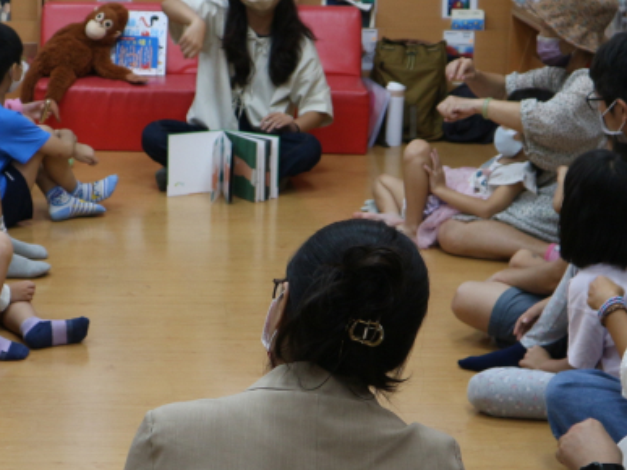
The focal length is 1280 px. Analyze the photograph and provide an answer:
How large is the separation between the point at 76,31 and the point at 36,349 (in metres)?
2.62

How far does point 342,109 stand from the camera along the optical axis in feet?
19.6

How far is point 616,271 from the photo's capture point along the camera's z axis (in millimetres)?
2929

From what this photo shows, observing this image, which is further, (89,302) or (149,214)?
(149,214)

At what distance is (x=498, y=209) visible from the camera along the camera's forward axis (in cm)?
440

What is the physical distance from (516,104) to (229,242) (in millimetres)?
1102

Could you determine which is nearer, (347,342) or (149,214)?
(347,342)

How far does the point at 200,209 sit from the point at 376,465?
11.5ft

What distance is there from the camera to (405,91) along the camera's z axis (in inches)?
250

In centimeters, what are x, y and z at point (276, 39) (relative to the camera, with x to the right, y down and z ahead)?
(-16, -81, 533)

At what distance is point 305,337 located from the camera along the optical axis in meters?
1.54

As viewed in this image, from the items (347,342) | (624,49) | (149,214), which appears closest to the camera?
(347,342)

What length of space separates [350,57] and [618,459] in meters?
4.49

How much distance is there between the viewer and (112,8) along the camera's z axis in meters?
5.89

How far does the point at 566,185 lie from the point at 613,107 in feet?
1.76

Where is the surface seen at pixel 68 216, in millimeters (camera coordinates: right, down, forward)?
(-920, -71, 4750)

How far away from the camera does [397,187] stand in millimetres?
5046

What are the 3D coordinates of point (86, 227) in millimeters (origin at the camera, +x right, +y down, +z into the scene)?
(-841, -27, 4684)

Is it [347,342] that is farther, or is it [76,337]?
[76,337]

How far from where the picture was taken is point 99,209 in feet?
15.8

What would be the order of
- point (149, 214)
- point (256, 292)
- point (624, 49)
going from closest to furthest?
1. point (624, 49)
2. point (256, 292)
3. point (149, 214)

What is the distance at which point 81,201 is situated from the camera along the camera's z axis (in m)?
4.77

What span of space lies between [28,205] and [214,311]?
1.14 metres
